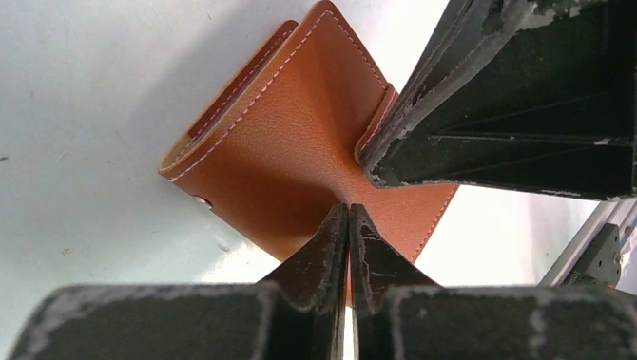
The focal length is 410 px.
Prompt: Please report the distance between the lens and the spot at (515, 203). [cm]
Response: ~27.0 cm.

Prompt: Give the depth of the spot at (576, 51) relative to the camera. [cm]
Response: ~8.5 cm.

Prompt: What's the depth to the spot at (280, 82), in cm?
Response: ~12.7 cm.

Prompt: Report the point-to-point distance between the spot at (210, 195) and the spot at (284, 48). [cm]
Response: ~5.1 cm.

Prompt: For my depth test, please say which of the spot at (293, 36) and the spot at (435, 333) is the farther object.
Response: The spot at (293, 36).

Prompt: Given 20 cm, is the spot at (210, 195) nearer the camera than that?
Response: Yes.

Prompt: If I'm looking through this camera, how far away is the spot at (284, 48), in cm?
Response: ~12.5 cm.

